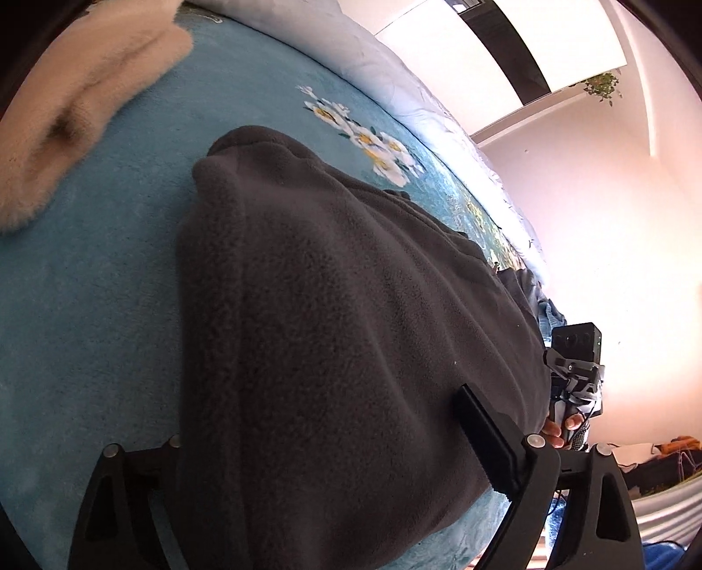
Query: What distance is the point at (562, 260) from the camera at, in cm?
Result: around 183.7cm
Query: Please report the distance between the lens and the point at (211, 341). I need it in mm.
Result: around 57mm
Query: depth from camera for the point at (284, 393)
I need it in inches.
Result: around 2.5in
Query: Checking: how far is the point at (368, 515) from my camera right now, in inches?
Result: around 2.7in
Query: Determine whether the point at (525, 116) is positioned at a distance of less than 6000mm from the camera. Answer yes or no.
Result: yes
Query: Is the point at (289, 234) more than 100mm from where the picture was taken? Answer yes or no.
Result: no
